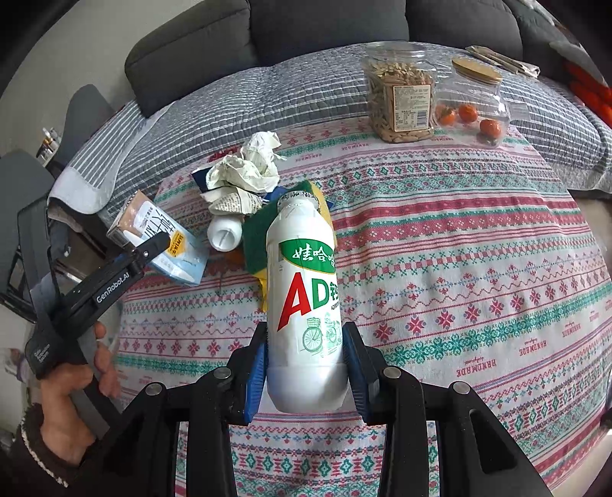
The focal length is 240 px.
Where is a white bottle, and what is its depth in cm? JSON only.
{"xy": [306, 368], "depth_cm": 8.9}
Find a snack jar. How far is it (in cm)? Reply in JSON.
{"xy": [400, 76], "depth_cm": 20.6}
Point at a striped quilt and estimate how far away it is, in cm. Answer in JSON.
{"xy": [472, 271], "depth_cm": 18.7}
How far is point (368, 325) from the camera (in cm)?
19.9
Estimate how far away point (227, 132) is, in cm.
38.6
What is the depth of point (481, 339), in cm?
15.8
